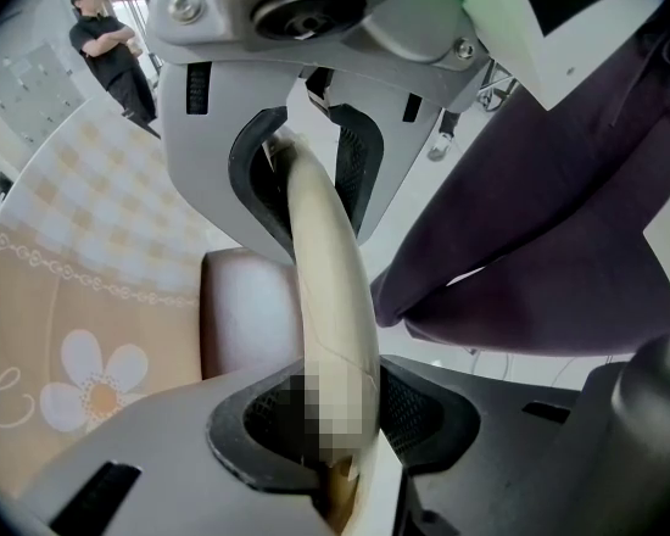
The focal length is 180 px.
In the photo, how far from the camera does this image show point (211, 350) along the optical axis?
13.89 inches

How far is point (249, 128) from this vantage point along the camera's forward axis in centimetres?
5.4

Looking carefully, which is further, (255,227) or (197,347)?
(197,347)

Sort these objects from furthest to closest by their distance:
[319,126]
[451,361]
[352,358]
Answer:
[319,126] > [451,361] > [352,358]

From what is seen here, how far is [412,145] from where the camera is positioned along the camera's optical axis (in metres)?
0.075

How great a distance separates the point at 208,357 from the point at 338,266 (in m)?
0.438

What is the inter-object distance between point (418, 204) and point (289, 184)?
1.032m

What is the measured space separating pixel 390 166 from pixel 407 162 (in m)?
0.010

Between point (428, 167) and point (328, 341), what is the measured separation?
1328 millimetres

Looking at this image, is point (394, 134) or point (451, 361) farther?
point (451, 361)

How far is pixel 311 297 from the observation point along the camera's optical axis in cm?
8.7

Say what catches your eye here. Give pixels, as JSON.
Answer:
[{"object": "seat", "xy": [247, 314]}]

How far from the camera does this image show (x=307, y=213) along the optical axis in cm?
9.7

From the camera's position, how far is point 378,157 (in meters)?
0.078

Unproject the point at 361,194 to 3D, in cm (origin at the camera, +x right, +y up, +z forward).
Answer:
(1.4, 4.0, 9.6)

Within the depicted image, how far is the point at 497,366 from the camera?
24.89 inches

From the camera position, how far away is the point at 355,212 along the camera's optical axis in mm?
106

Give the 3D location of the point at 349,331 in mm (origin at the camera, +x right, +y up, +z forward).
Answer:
(6, -28, 78)
